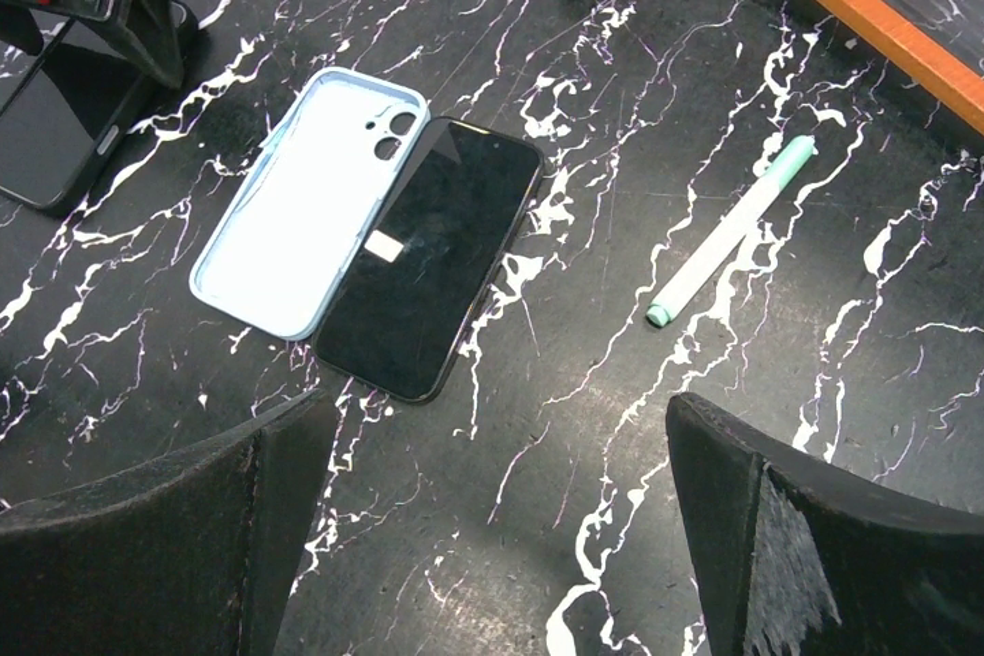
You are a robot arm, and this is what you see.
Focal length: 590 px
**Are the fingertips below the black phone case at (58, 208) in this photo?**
Yes.

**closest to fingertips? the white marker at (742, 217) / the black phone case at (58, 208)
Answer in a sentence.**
The closer one is the white marker.

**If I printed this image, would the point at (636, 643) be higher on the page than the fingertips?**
No.

